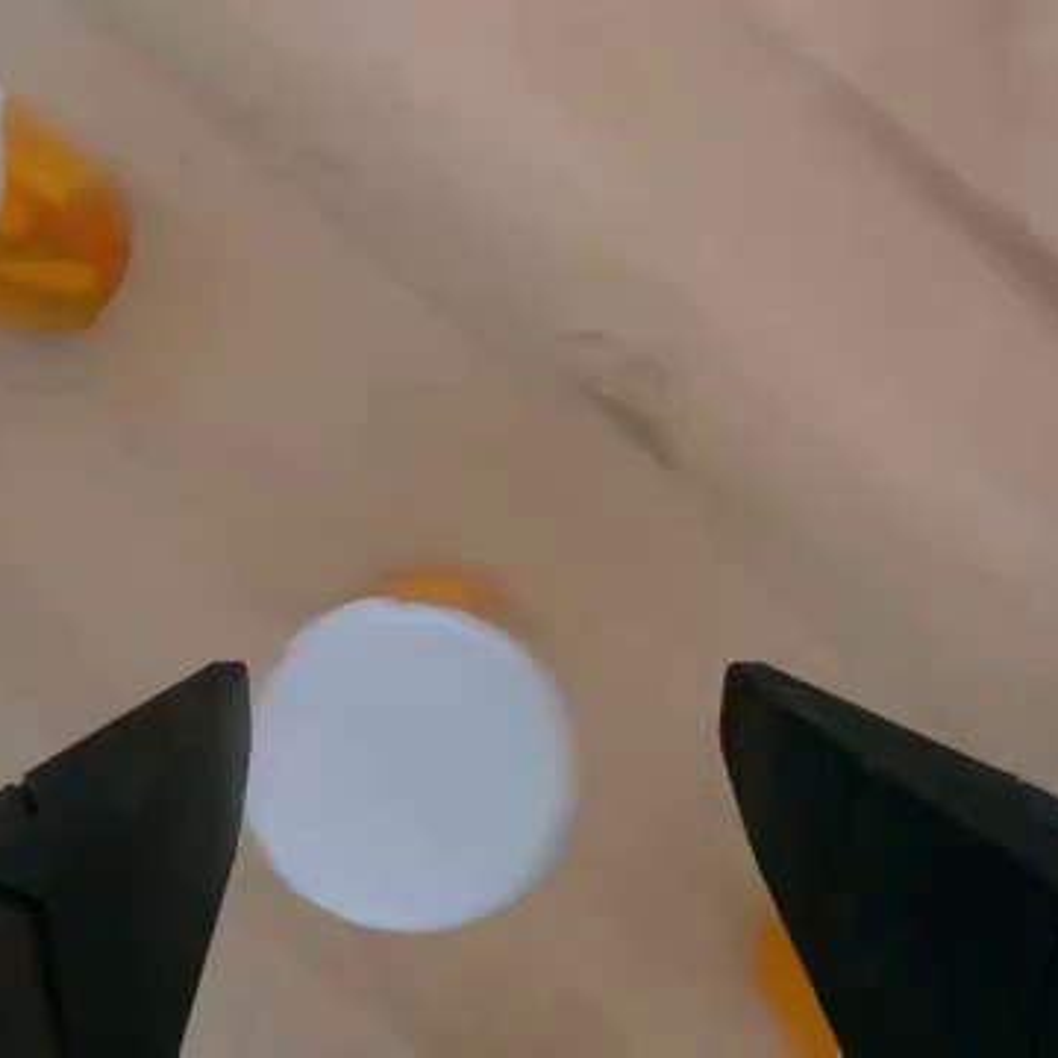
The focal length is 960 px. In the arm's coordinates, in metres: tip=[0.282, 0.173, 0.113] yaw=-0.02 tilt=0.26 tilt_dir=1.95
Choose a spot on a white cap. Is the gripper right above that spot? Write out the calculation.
White cap: pixel (415, 759)
Going straight down, the gripper lands at: (499, 669)
Error right in the picture ≈ -0.011 m
Error up in the picture ≈ -0.012 m
Picture right, in the arm's axes = (cos(yaw), sin(yaw)) = (cos(-0.02), sin(-0.02)) = (1.000, -0.020)
Picture up, in the arm's axes = (-sin(yaw), cos(yaw)) = (0.020, 1.000)
Move = error right × picture right + error up × picture up = -0.011 × (1.000, -0.020) + (-0.012) × (0.020, 1.000) = (-0.011, -0.012) m
New position = tip + move = (0.282, 0.173) + (-0.011, -0.012) = (0.271, 0.161) m
Distance to move = √((-0.011)² + (-0.012)²) = 0.016 m
Lined up (within 0.02 m)? 0.016 < 0.02, so yes
